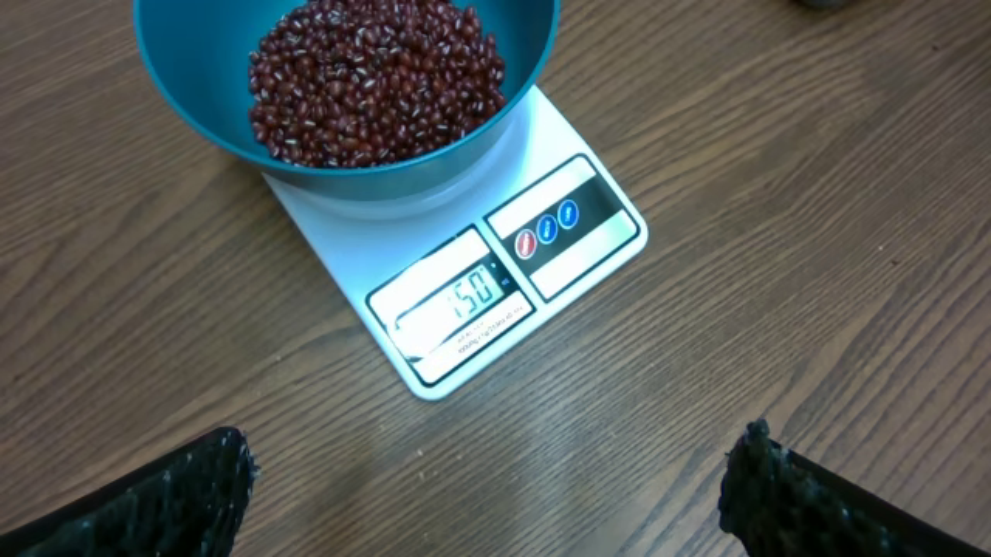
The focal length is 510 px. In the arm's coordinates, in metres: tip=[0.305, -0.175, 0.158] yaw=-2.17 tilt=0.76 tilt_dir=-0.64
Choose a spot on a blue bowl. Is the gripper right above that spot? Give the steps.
Blue bowl: at (197, 36)
Where the gripper would land: (480, 444)
Gap right in the picture ≈ -0.129 m
Gap up in the picture ≈ 0.170 m
Picture right, in the arm's axes = (cos(yaw), sin(yaw)) = (cos(-2.17), sin(-2.17)) = (-0.564, -0.826)
Picture up, in the arm's axes = (-sin(yaw), cos(yaw)) = (0.826, -0.564)
Move = gap right * picture right + gap up * picture up = -0.129 * (-0.564, -0.826) + 0.170 * (0.826, -0.564) = (0.213, 0.011) m
New position = tip + move = (0.305, -0.175) + (0.213, 0.011) = (0.518, -0.164) m
Length of the move = sqrt(0.213^2 + 0.011^2) = 0.213 m
Lined up (within 0.02 m)? 0.213 >= 0.02, so no
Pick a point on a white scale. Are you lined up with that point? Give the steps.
White scale: at (459, 262)
Where the gripper would land: (480, 444)
Gap right in the picture ≈ -0.013 m
Gap up in the picture ≈ 0.089 m
Picture right, in the arm's axes = (cos(yaw), sin(yaw)) = (cos(-2.17), sin(-2.17)) = (-0.564, -0.826)
Picture up, in the arm's axes = (-sin(yaw), cos(yaw)) = (0.826, -0.564)
Move = gap right * picture right + gap up * picture up = -0.013 * (-0.564, -0.826) + 0.089 * (0.826, -0.564) = (0.081, -0.039) m
New position = tip + move = (0.305, -0.175) + (0.081, -0.039) = (0.386, -0.214) m
Length of the move = sqrt(0.081^2 + (-0.039)^2) = 0.090 m
Lined up (within 0.02 m)? 0.090 >= 0.02, so no
